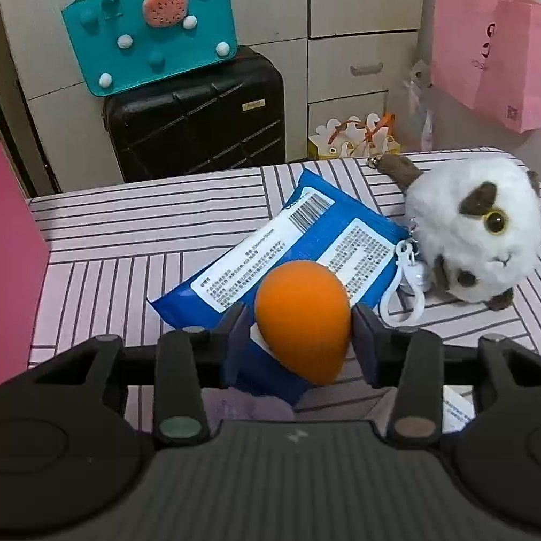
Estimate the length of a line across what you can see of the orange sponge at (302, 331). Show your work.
Actual size ≈ 4.4 cm
Edge pixels: (302, 261), (302, 377)
Size in pixels = 377 - 261 = 116 px
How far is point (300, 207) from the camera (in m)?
0.21
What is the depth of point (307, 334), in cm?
13.3
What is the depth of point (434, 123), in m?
1.01
